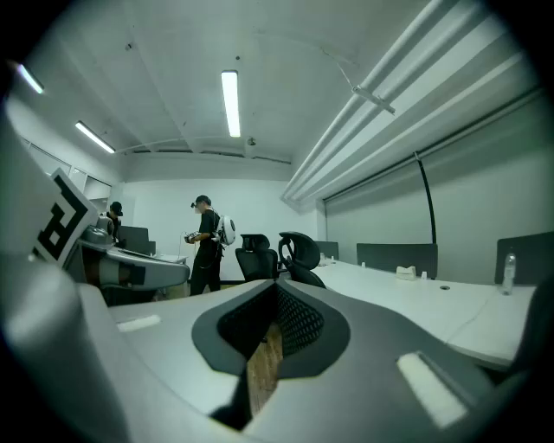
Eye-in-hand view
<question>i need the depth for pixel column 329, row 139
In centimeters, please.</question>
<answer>About 109.2 cm.</answer>
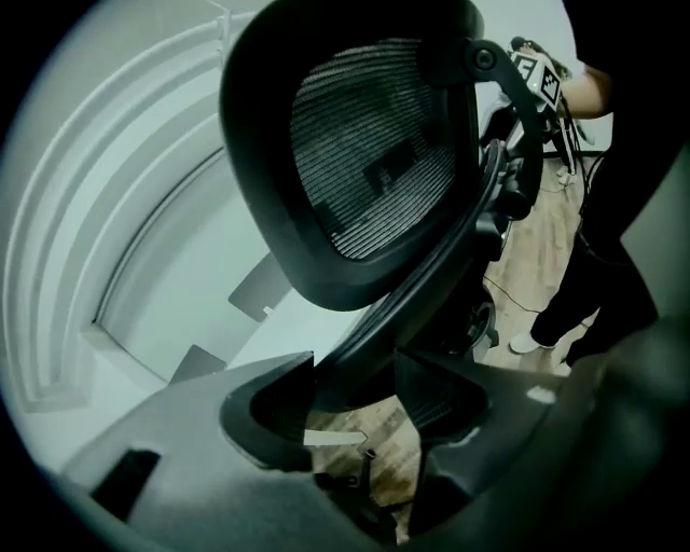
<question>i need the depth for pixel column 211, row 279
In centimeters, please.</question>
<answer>About 89.2 cm.</answer>
